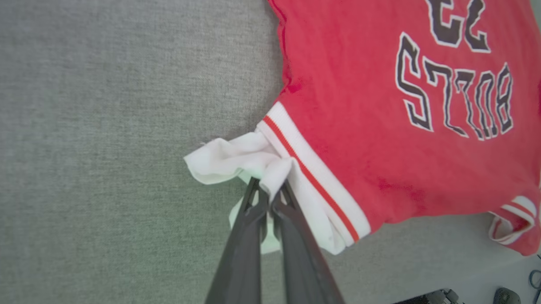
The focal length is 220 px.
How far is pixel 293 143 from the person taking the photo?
11.0cm

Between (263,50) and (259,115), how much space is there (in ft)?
0.123

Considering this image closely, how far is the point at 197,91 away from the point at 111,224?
0.266 feet

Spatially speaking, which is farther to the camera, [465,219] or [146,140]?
[465,219]

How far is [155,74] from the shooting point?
4.25 inches

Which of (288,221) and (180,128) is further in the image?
(180,128)

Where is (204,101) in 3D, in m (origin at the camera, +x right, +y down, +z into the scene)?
(-0.035, -0.027, 0.115)

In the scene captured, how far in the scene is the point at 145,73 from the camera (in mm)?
107

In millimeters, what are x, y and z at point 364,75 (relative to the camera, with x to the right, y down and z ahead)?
(59, -48, 134)

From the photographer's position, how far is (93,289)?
111 mm

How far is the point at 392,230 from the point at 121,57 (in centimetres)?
20.5

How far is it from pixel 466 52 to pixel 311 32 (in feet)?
0.473

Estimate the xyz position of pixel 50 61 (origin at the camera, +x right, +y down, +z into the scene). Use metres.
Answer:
(-0.104, -0.043, 0.096)

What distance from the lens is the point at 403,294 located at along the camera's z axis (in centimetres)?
17.7

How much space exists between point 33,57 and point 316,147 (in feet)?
0.468

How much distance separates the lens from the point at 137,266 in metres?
0.116

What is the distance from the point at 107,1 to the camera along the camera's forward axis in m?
0.102

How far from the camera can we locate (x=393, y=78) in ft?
0.467

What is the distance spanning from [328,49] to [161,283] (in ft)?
0.534

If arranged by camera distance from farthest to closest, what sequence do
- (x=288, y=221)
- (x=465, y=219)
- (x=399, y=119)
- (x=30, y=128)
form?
(x=465, y=219)
(x=399, y=119)
(x=30, y=128)
(x=288, y=221)

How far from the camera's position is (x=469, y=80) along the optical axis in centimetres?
16.9

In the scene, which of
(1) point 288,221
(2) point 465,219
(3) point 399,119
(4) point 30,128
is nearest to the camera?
(1) point 288,221
